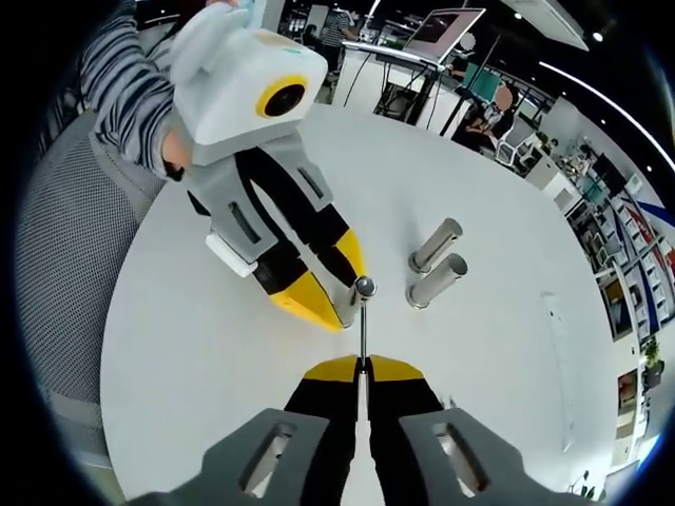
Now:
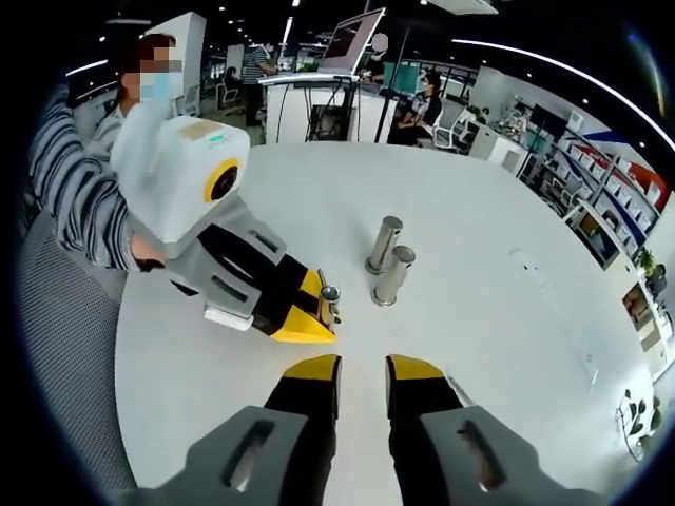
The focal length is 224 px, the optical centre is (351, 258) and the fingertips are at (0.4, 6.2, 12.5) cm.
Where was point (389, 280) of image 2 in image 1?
[431, 285]
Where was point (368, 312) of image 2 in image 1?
[398, 309]
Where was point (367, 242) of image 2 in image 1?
[417, 237]
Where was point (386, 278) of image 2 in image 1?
[429, 281]
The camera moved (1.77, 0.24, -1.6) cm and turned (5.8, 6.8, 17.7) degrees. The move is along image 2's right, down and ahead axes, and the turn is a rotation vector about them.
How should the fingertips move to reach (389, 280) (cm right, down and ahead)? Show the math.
Same point in image 1: (431, 285)
Lens distortion: too large to triangulate
Depth by eye ≈ 19.3 cm
Right of the camera = (x - centre x) * depth / focal length = (389 - 351) * 19.3 / 224 = 3.3 cm
Down from the camera = (y - centre y) * depth / focal length = (280 - 258) * 19.3 / 224 = 1.9 cm
From the fingertips = (right, down, depth) - fingertips = (3.3, 1.9, 19.3) - (0.4, 6.2, 12.5) = (2.9, -4.3, 6.8) cm
Between the fingers? no
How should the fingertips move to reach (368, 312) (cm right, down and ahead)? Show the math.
Same point in image 1: (398, 309)
Lens distortion: small
With the camera's turn undone = (398, 309) rotated by (-5.8, -6.8, -17.7) degrees = (389, 319)
Parallax in x = 389 - 368 = 21 px
Pixels from centre = 389 - 351 = 38 px
Depth = (focal length * move right - pixels from centre * move ahead) / parallax = (224 * 1.77 - 38 * (-1.6)) / 21 = (396.48 - (-60.8)) / 21 = 457.28 / 21 = 21.8 cm
Right of the camera ≈ 1.7 cm
Down from the camera ≈ 5.4 cm
From the fingertips = (right, down, depth) - fingertips = (1.7, 5.4, 21.8) - (0.4, 6.2, 12.5) = (1.3, -0.8, 9.3) cm
Between the fingers? no
